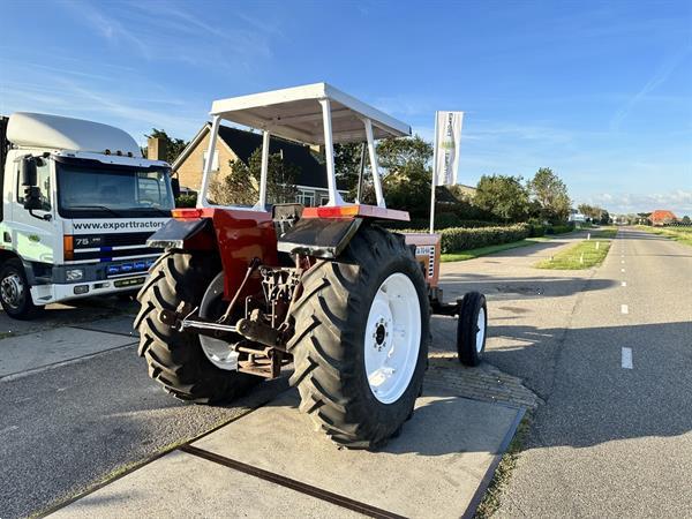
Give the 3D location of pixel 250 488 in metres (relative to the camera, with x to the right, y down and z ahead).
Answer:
(-0.59, 1.42, 3.02)

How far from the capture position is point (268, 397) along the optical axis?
14.9 ft

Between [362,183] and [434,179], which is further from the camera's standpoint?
[434,179]

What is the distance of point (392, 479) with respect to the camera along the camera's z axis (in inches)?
124

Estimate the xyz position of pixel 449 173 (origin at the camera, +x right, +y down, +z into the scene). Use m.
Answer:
(2.64, -2.20, 12.44)

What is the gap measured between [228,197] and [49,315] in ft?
48.9

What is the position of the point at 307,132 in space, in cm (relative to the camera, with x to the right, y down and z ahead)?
(-39, -129, 493)

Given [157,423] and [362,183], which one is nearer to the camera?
[157,423]

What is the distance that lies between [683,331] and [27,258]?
10.4 metres

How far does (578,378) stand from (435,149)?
7.20m

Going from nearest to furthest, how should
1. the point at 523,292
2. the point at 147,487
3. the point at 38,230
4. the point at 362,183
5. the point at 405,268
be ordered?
1. the point at 147,487
2. the point at 405,268
3. the point at 362,183
4. the point at 38,230
5. the point at 523,292

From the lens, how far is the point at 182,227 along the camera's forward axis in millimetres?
3812

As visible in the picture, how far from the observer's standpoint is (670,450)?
12.2ft

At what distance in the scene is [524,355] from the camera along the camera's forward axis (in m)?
6.17

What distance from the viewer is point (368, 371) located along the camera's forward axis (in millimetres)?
3652

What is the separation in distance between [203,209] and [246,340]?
1079 millimetres

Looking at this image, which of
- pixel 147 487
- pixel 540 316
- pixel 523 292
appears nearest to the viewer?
pixel 147 487

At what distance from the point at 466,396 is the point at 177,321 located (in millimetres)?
2739

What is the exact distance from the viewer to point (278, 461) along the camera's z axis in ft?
11.0

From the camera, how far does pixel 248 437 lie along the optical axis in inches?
145

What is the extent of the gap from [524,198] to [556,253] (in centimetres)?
2626

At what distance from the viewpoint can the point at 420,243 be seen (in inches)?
223
